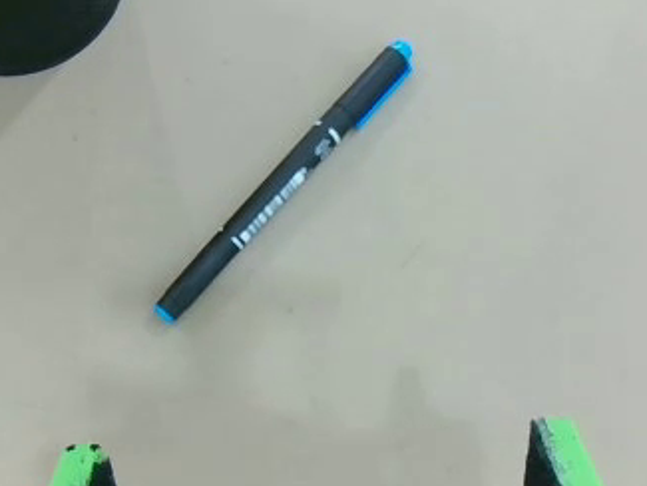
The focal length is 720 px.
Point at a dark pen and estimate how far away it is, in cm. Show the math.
Location: (381, 78)
Opposite edges: (161, 317), (410, 48)
Span in the image = sqrt((410 - 161)^2 + (317 - 48)^2) = 367 px
True span: about 13.1 cm
Depth = focal length * true span / span in the image = 720 * 13.1 / 367 = 25.7 cm
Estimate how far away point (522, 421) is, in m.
0.257
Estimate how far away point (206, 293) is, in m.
0.246
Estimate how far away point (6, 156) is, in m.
0.240
